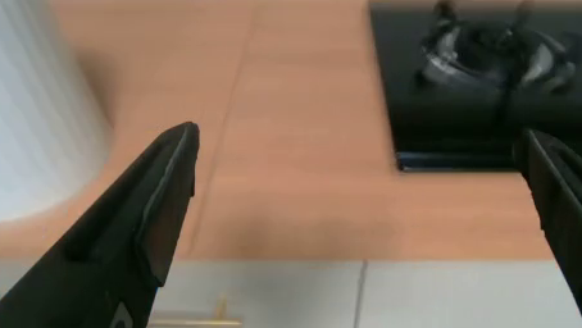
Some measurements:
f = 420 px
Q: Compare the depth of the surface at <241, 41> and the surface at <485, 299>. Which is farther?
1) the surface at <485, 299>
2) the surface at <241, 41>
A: 2
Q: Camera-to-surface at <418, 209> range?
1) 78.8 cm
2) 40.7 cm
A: 2
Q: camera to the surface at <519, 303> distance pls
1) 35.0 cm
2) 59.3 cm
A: 1
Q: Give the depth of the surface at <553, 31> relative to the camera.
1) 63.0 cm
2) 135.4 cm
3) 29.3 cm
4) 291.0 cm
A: 1
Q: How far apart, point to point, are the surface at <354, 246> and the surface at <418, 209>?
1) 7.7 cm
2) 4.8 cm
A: 1
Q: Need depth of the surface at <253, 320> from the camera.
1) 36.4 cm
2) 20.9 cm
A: 1
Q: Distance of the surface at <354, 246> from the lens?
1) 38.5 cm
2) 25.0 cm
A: 1
